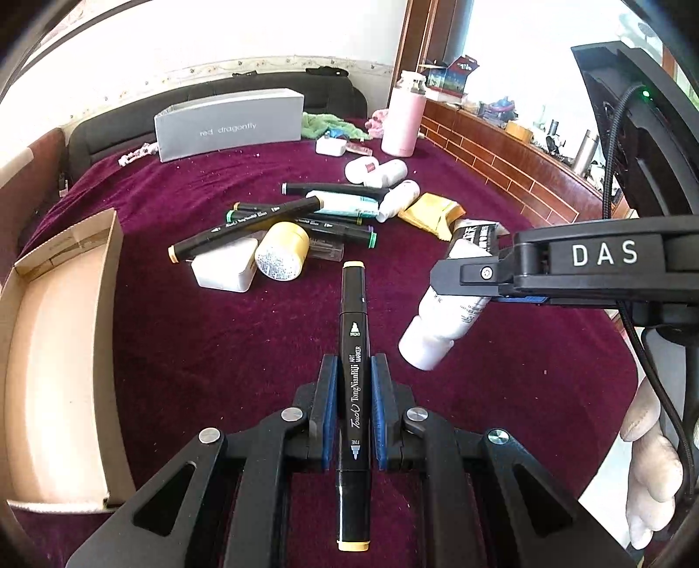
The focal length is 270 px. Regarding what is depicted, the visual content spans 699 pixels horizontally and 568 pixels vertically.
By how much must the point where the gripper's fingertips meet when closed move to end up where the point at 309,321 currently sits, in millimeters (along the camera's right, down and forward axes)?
(-30, -15, 66)

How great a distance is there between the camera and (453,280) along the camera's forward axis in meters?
0.125

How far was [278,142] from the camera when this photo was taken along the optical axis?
443 millimetres

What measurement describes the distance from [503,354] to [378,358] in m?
0.149

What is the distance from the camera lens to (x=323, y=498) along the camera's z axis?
0.383 ft

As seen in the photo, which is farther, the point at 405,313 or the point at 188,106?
the point at 188,106

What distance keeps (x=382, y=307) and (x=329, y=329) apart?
0.160 feet

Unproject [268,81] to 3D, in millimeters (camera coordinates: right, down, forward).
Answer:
(-454, -1177, 1066)

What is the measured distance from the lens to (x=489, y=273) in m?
0.104

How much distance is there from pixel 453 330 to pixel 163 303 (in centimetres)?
21.7

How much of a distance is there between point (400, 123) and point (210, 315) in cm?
45.9

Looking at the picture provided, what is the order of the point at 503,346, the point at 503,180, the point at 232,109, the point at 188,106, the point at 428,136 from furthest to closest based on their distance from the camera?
the point at 428,136 > the point at 503,180 > the point at 188,106 > the point at 232,109 > the point at 503,346

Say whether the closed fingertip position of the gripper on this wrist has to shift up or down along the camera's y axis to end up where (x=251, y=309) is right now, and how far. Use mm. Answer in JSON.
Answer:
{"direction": "up", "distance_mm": 24}

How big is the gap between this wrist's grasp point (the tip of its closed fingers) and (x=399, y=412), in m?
0.053

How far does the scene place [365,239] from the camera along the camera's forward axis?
0.238m

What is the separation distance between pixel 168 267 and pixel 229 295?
0.261 ft

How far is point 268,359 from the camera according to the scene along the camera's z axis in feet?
0.561

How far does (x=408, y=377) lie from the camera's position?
0.177 meters

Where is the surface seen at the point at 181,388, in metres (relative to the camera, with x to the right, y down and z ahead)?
(-0.112, 0.062, 0.144)

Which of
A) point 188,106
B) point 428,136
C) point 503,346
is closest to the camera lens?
point 503,346

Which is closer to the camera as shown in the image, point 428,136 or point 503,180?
point 503,180

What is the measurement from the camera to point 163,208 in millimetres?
273

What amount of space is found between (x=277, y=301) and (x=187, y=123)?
406 mm

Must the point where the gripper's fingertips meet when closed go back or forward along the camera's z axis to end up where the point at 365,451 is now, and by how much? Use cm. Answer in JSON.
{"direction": "back", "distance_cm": 4.0}

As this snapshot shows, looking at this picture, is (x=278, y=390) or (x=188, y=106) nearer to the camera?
(x=278, y=390)

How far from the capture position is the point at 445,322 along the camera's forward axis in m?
0.135

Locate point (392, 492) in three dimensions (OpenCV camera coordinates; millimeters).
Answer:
(24, 113, 122)
